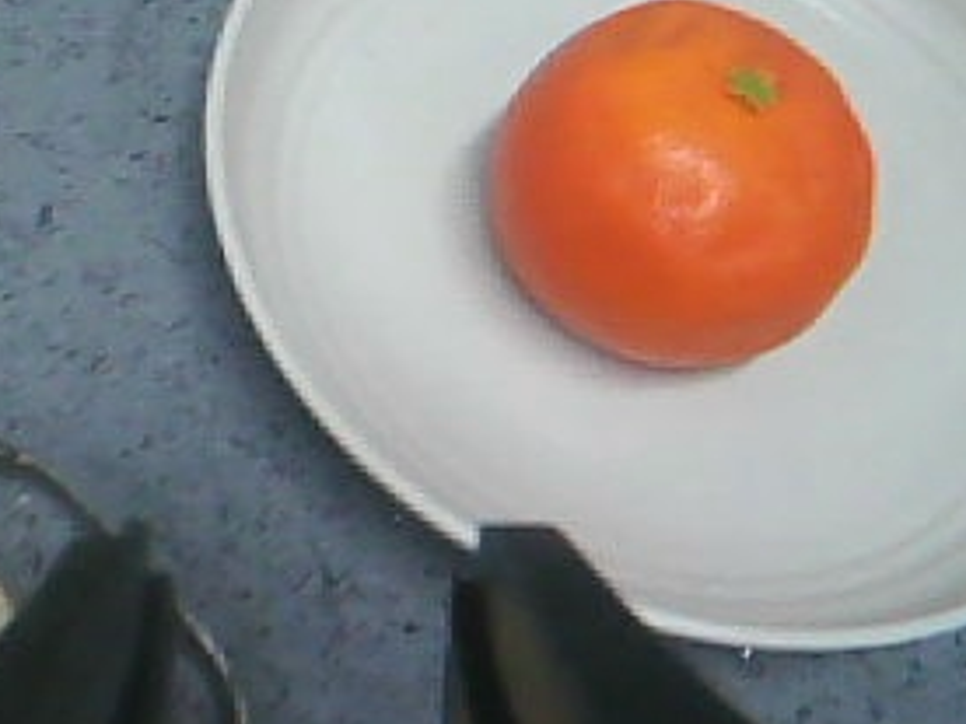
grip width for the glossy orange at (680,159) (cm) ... 7.0
